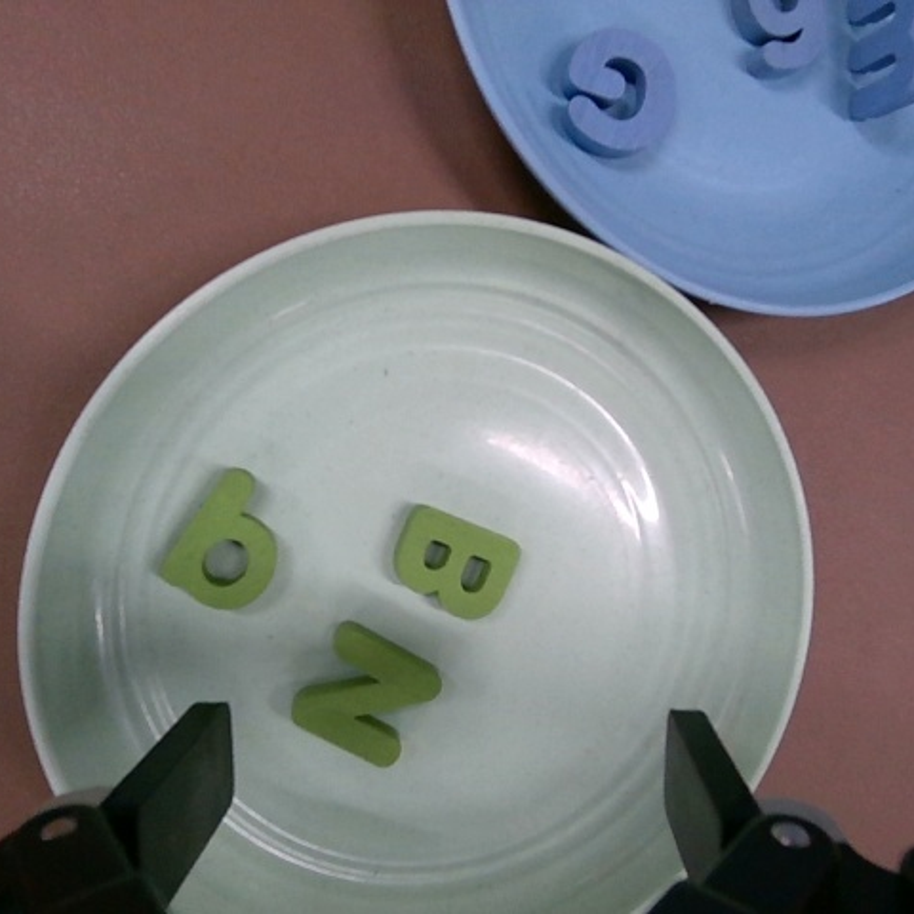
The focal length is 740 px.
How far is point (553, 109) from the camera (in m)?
0.199
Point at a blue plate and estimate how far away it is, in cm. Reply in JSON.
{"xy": [772, 204], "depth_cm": 21.8}
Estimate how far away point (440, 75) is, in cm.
19.5
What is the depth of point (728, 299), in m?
0.192
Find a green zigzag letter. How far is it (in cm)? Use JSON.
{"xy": [336, 713], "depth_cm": 19.1}
